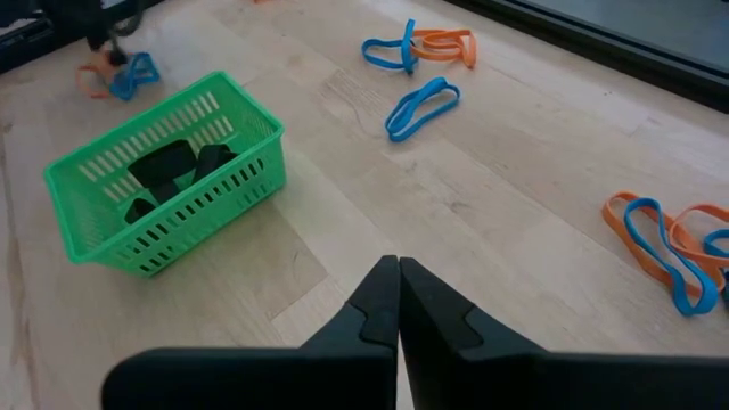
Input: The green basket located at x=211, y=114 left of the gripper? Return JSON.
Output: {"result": true}
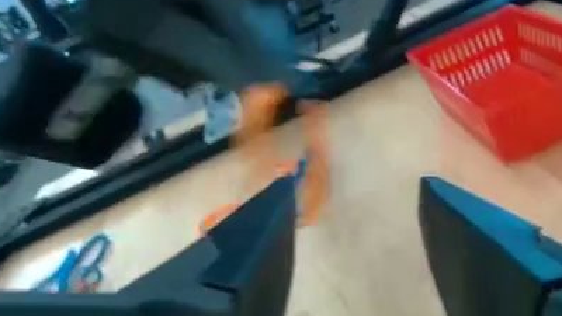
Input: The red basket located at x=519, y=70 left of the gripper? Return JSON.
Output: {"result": false}
